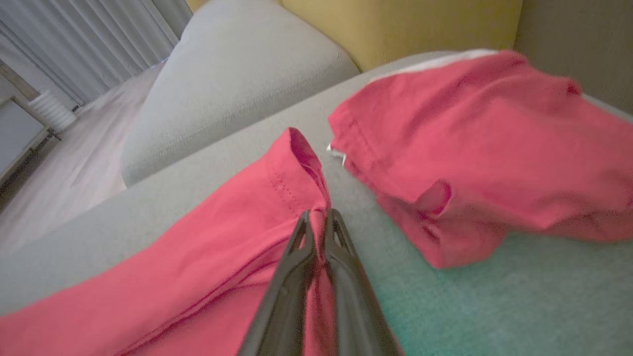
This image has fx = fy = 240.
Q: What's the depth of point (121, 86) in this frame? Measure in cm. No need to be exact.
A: 284 centimetres.
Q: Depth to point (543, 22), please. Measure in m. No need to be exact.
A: 0.39 metres.
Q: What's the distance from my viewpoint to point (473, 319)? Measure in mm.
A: 118 millimetres.
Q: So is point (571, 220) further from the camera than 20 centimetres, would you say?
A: Nope.
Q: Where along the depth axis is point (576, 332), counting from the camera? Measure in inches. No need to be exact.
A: 4 inches.
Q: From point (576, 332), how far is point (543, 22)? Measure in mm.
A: 539 millimetres.
